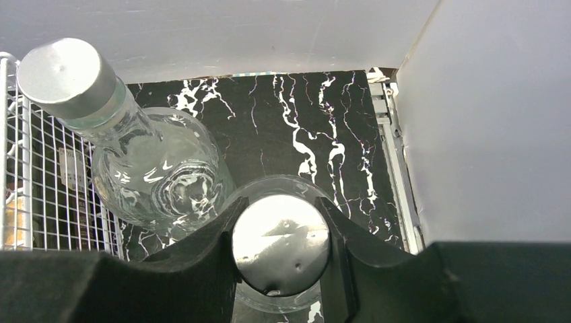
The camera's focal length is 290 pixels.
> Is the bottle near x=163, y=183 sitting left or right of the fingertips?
For alignment with the bottle near x=163, y=183, the direction of travel is left.
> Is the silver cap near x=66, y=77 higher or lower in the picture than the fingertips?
The silver cap near x=66, y=77 is higher in the picture.
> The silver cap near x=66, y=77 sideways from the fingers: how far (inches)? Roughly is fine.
The side-to-side move that centers the gripper on the silver cap near x=66, y=77 is 3 inches to the left.
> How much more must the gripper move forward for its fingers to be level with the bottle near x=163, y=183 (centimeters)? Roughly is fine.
Along the tool axis, the bottle near x=163, y=183 sits beyond the tool tip by 4 centimeters.
